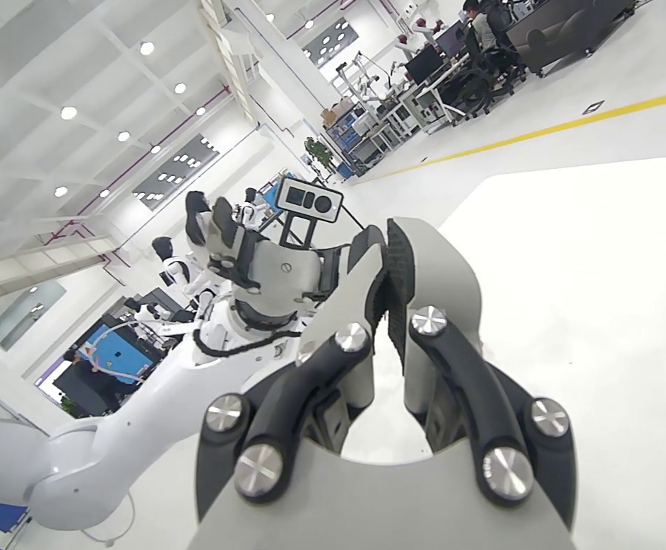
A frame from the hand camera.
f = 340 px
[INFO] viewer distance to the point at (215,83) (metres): 5.81
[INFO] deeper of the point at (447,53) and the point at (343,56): point at (343,56)
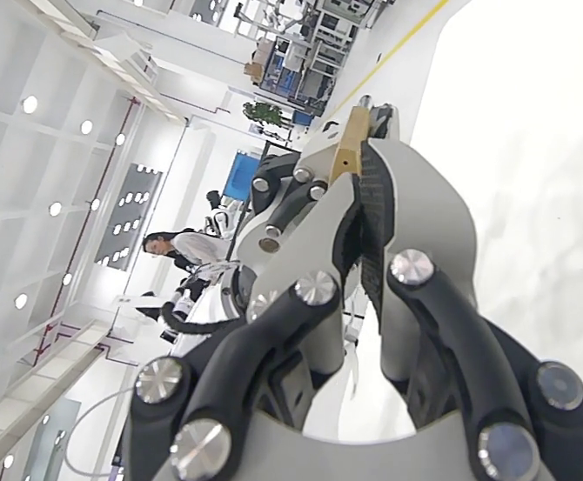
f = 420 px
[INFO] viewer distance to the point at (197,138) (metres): 6.22
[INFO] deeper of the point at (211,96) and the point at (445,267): point at (211,96)
